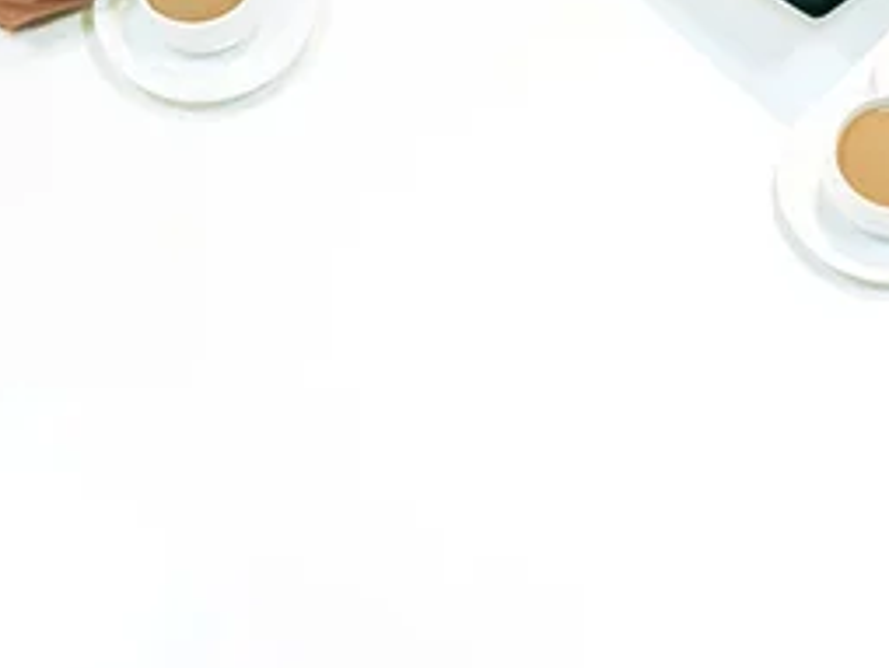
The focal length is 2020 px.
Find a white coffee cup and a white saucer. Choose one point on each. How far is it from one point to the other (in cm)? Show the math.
White coffee cup: pixel (880, 211), depth ≈ 118.8 cm
White saucer: pixel (236, 61), depth ≈ 129.3 cm
Offset in the image plane ≈ 40.3 cm
Depth offset = 129.3 - 118.8 = 10.5 cm
Straight-line distance = √(offset in the image plane² + depth offset²) = √(40.3² + 10.5²) = 41.6 cm
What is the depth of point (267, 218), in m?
1.251
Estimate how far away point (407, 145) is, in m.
1.273
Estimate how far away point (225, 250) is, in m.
1.241
